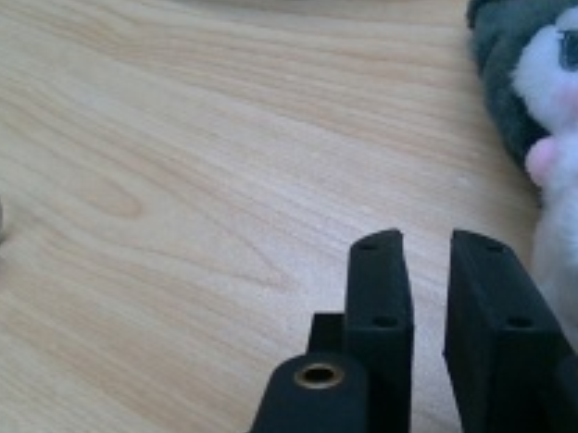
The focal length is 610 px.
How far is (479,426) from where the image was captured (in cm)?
7.5

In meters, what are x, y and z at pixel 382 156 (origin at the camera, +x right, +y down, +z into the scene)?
(0.026, -0.016, 0.166)

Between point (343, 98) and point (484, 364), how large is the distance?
0.406 feet

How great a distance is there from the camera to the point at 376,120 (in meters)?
0.176

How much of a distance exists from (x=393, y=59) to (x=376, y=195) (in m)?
0.056

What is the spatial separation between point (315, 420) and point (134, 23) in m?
0.195

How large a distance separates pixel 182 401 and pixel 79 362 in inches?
1.10

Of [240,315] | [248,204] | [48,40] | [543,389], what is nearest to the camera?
[543,389]

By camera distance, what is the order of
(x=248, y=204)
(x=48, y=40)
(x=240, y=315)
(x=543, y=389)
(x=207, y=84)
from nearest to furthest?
(x=543, y=389) → (x=240, y=315) → (x=248, y=204) → (x=207, y=84) → (x=48, y=40)

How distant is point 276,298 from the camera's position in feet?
0.476

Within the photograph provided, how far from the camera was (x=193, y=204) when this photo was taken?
169mm

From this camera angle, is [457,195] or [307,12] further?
[307,12]

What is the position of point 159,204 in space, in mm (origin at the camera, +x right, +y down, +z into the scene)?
(-34, -3, 171)

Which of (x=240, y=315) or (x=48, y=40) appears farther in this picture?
(x=48, y=40)

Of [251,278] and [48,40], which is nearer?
[251,278]

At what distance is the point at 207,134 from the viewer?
18.5 centimetres

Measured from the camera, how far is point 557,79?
0.118 meters

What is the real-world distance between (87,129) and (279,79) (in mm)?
60

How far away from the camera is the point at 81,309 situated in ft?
0.504

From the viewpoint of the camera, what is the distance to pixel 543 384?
0.070m

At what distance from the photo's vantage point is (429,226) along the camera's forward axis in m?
0.149

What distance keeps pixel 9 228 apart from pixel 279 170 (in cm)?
7.4

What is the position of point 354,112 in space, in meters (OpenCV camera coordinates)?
(0.020, -0.030, 0.180)
